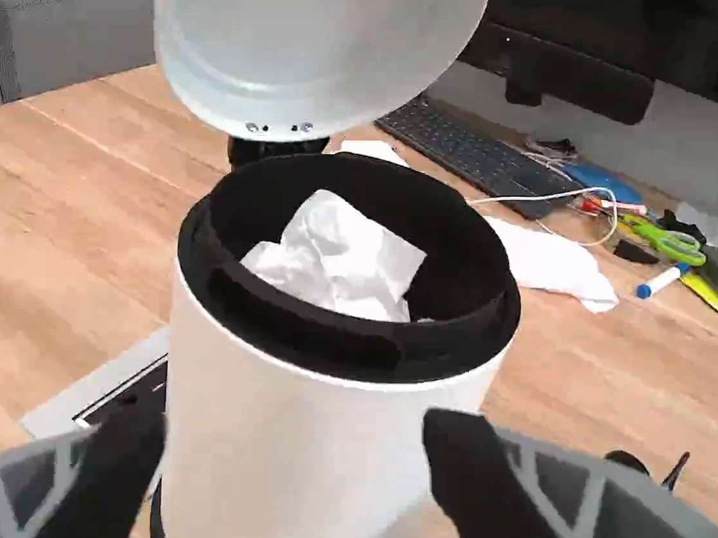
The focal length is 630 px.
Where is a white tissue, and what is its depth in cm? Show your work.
Pixel: (335, 259)
Opposite edges: (285, 227), (407, 307)
Size in the image = sqrt((407 - 285)^2 + (307 - 227)^2) = 146 px
True size: about 7.6 cm
Depth = focal length * true size / size in the image = 630 * 7.6 / 146 = 32.8 cm
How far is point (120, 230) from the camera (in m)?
0.693
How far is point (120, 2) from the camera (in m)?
1.115
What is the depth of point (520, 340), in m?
0.651
